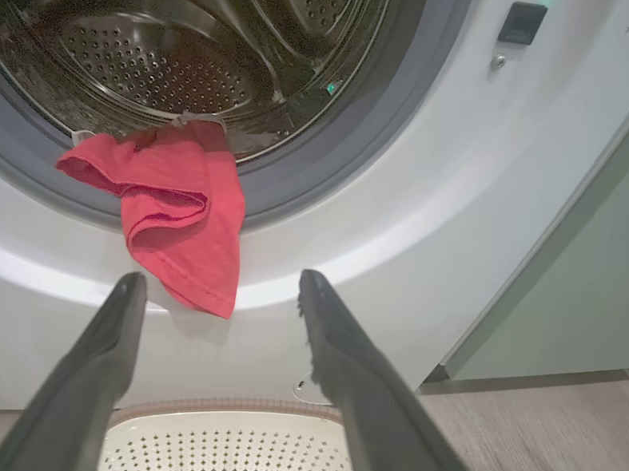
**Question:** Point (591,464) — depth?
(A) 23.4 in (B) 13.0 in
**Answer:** A

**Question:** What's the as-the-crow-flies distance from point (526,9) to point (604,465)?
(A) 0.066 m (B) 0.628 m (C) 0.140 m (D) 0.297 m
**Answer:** B

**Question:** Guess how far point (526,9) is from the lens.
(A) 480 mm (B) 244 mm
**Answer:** B

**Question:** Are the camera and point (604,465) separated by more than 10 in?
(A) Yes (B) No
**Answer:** A

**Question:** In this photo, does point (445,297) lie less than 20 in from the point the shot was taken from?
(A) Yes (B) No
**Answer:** A

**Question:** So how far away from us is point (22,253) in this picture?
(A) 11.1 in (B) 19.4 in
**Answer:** A

